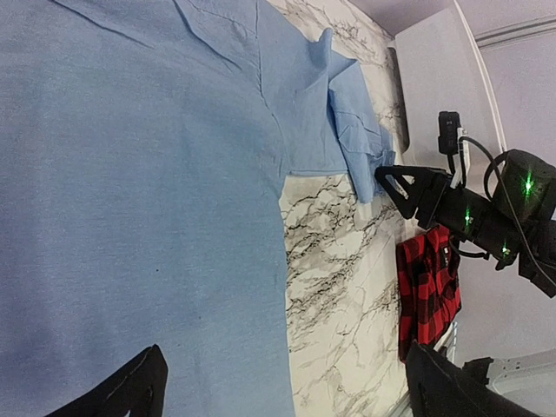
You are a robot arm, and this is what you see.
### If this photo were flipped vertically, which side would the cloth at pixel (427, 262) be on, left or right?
Right.

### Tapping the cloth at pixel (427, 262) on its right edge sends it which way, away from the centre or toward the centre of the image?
Toward the centre.

